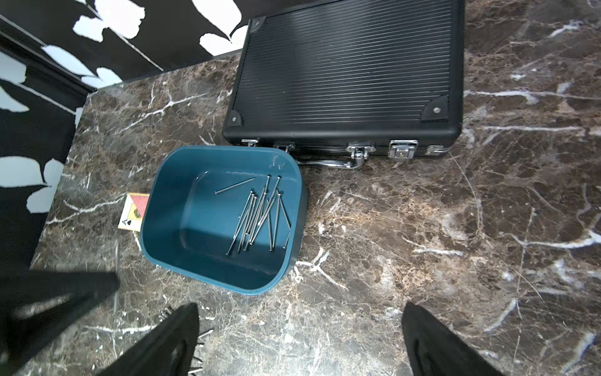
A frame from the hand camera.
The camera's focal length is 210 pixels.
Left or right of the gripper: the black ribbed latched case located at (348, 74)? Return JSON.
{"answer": "right"}
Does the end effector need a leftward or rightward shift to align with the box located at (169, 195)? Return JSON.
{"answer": "left"}
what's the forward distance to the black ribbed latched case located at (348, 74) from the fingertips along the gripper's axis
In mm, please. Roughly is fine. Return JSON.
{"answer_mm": 232}
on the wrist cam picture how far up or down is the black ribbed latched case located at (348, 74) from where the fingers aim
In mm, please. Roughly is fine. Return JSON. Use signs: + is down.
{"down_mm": -93}
